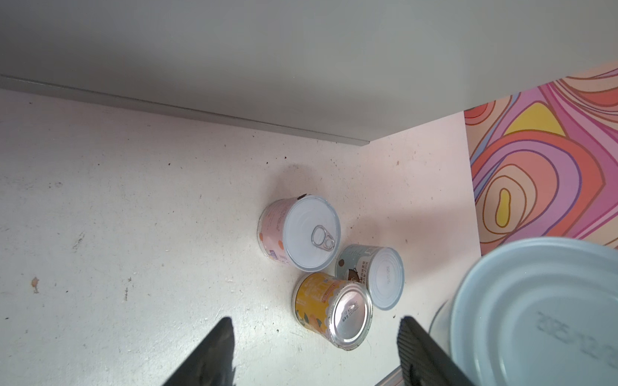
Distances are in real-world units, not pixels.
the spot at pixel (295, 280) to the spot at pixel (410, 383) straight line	24.3 cm.
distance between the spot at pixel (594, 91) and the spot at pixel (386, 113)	56.4 cm.
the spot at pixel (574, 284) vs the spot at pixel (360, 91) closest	The spot at pixel (574, 284).
